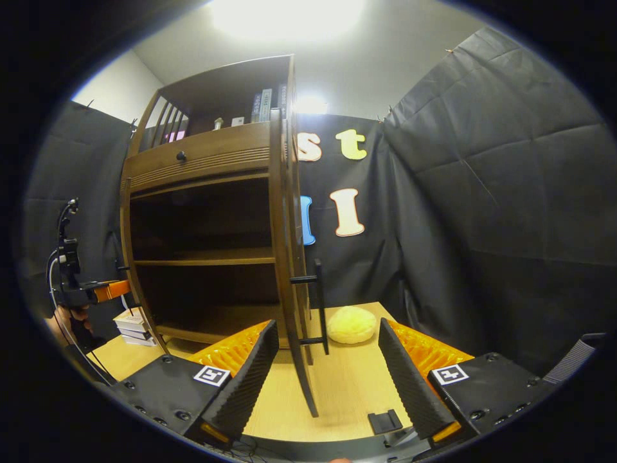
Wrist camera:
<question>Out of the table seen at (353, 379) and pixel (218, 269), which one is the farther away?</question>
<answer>pixel (218, 269)</answer>
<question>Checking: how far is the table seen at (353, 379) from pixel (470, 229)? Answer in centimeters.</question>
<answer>66.5</answer>
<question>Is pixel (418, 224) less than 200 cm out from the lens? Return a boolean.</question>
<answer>True</answer>
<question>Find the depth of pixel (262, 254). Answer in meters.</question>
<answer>0.478</answer>
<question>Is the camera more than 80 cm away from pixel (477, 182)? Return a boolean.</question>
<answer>False</answer>
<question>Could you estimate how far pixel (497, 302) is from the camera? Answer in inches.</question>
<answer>16.4</answer>
